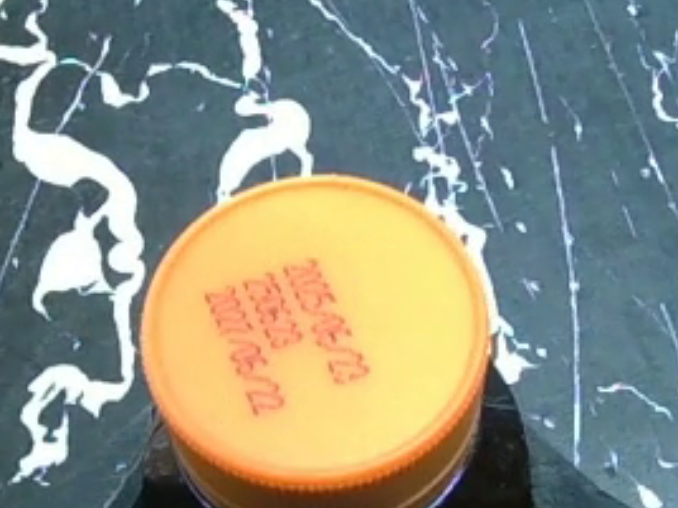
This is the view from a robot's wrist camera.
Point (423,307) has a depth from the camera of 8.0 cm.
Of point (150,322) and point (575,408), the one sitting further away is point (575,408).
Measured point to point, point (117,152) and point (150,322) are 14.4 cm apart.
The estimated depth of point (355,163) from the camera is 20.9 cm.
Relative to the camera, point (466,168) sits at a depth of 20.6 cm.
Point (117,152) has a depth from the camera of 21.7 cm.
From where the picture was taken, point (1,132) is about 22.3 cm away.
